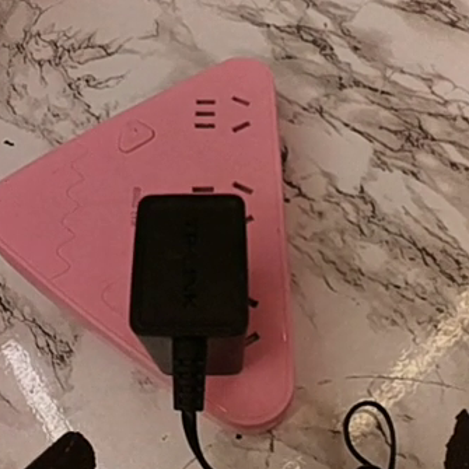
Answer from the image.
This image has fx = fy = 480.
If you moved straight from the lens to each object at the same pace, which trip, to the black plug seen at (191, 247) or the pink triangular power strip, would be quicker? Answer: the black plug
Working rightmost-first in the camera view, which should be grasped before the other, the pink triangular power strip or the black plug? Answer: the black plug
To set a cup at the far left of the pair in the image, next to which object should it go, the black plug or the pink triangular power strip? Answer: the pink triangular power strip
